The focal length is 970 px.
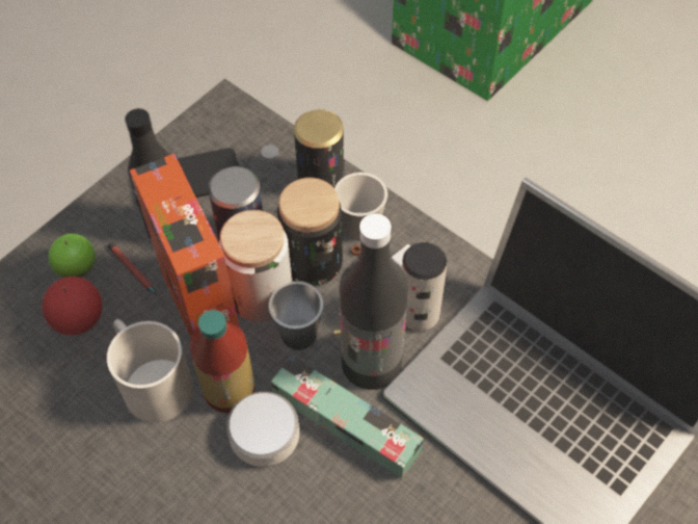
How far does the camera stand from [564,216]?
112.4 centimetres

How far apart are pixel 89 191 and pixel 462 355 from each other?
22.77 inches

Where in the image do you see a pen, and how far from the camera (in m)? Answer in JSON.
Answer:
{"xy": [131, 267], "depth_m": 1.300}

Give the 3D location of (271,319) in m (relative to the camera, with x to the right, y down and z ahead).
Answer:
(-0.100, 0.075, 1.260)

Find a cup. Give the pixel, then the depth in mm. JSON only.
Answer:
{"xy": [359, 201], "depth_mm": 1338}

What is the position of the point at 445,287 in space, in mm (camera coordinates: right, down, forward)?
(126, 34, 1292)

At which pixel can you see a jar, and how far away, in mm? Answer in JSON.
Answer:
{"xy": [312, 230], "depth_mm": 1184}

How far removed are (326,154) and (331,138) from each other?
23 mm

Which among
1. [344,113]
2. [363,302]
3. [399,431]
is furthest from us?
[344,113]

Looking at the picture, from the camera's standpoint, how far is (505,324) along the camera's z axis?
4.091 ft

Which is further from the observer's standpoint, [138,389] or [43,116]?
[43,116]

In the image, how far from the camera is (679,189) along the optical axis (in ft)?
8.312

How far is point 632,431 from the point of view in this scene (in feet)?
3.837

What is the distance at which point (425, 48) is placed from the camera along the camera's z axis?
272.5 cm

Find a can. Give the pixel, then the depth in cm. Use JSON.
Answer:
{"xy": [424, 284], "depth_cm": 115.5}

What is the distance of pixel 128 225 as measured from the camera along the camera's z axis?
1.350 m

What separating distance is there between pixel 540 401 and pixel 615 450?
0.331ft

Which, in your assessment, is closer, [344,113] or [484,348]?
[484,348]

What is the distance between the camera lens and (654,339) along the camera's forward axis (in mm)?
1130

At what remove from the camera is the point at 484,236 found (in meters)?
2.460

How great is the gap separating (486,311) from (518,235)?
12.1 cm
